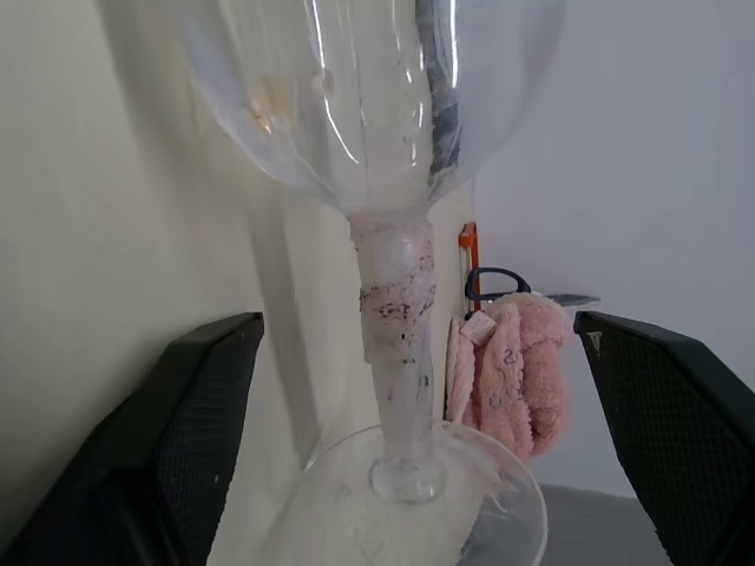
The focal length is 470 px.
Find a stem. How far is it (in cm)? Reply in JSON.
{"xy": [394, 250], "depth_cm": 9.1}
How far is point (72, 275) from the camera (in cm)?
6.8
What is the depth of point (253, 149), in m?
0.081
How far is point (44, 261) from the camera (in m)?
0.064
